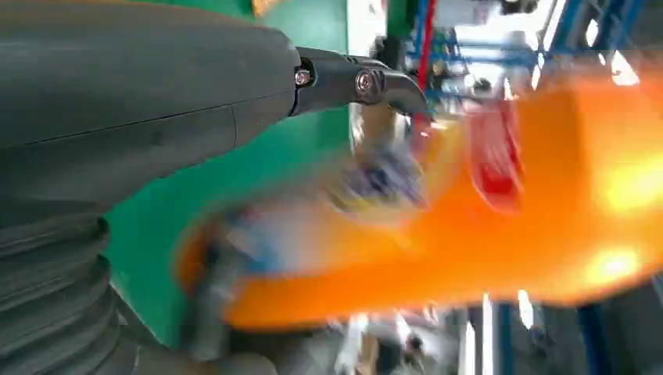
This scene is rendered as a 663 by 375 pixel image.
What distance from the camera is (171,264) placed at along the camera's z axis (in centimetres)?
37.4

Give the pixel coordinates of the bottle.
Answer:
[485,235]
